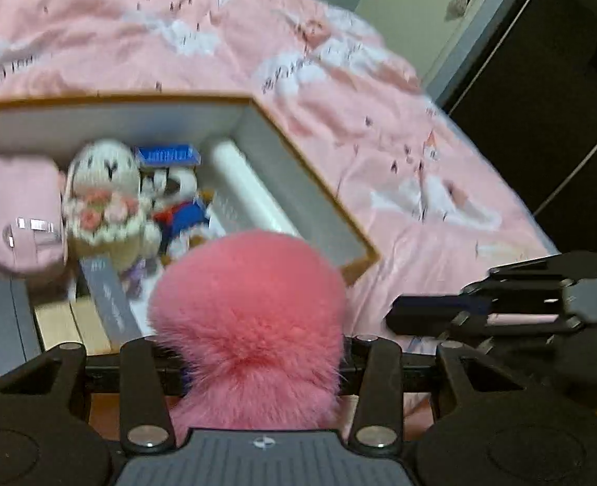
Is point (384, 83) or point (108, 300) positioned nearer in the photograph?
point (108, 300)

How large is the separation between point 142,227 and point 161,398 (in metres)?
0.235

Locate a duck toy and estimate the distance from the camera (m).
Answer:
(178, 215), 0.331 m

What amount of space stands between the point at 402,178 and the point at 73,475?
0.525 metres

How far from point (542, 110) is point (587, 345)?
83.37 inches

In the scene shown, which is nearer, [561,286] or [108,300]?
[561,286]

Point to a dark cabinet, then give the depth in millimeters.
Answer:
(575,63), 1487 millimeters

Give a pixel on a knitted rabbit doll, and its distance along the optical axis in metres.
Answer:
[105, 194], 0.274 metres

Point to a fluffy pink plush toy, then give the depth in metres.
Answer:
(251, 314), 0.100 metres

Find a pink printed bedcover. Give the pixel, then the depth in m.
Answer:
(105,26), 0.523 m

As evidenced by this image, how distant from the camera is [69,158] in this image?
29.5 cm

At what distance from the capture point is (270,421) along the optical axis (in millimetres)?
88

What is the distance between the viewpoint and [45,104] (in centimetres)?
24.2

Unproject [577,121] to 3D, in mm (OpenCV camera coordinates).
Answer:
(1464, -599, 1555)

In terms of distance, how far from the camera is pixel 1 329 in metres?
0.165

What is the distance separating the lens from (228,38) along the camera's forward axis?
2.414 feet

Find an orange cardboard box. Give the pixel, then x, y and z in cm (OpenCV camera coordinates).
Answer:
(303, 157), at (0.6, -7.9, 35.6)

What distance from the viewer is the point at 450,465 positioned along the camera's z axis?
0.053 meters

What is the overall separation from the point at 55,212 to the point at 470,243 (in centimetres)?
38.0

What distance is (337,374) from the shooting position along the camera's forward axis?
100 mm

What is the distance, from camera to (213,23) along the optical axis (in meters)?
0.760

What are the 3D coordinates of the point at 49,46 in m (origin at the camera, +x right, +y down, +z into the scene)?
(-0.378, -0.303, 0.452)

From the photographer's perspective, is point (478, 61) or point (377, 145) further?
point (478, 61)
